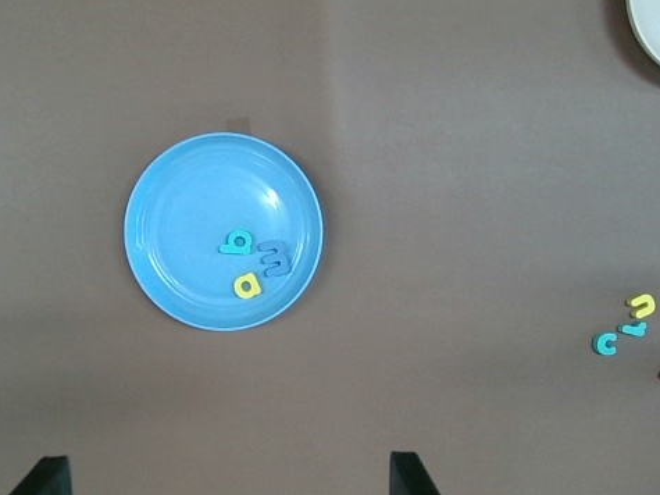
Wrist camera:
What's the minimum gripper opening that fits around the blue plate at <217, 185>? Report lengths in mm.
Around 198mm
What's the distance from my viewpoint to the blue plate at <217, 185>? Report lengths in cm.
Around 55.3cm
